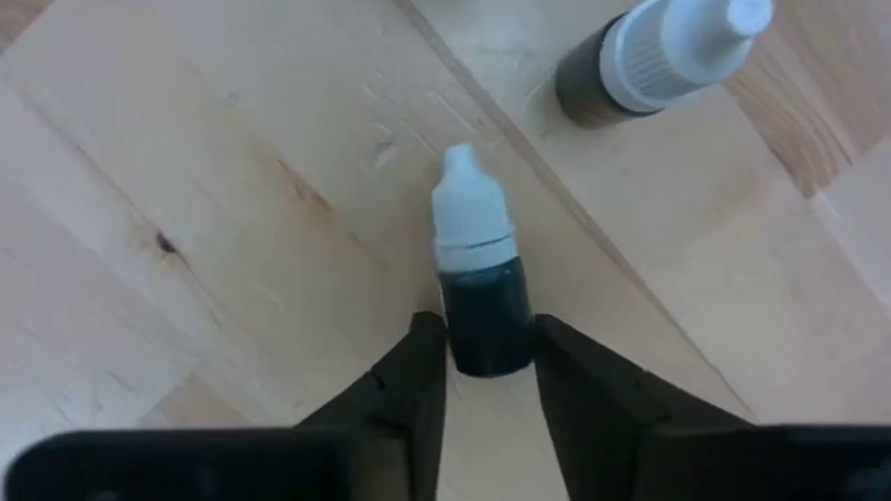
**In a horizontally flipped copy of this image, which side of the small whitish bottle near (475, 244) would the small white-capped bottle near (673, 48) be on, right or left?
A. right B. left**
B

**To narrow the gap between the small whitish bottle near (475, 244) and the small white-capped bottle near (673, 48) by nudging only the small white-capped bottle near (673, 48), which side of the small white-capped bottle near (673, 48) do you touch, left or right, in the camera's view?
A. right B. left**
A

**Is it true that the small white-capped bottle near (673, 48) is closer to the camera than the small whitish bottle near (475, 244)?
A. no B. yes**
B

